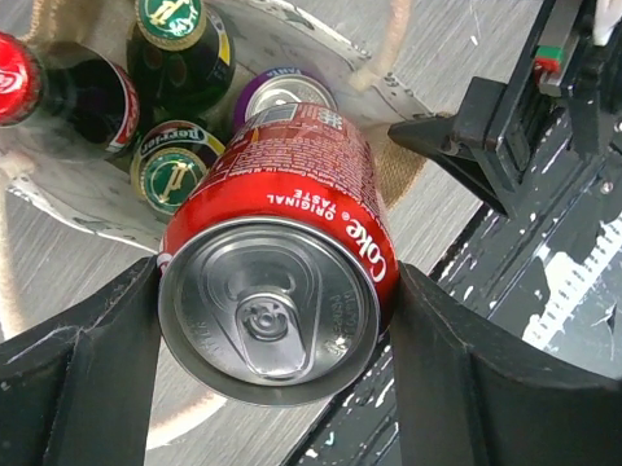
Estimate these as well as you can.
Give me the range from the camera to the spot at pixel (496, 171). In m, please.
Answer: 0.184 metres
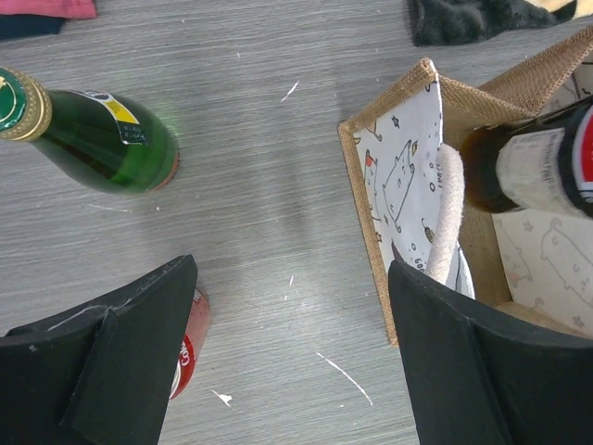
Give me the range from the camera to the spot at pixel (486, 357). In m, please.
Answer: 0.074 metres
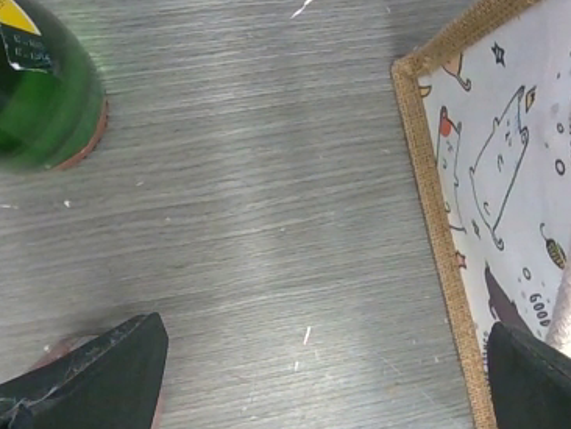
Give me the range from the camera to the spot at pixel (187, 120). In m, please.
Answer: 0.316 metres
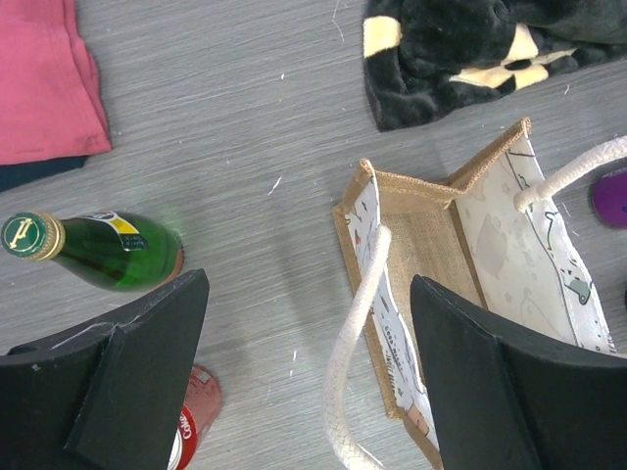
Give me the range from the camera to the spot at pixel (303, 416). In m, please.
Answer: 0.374 metres
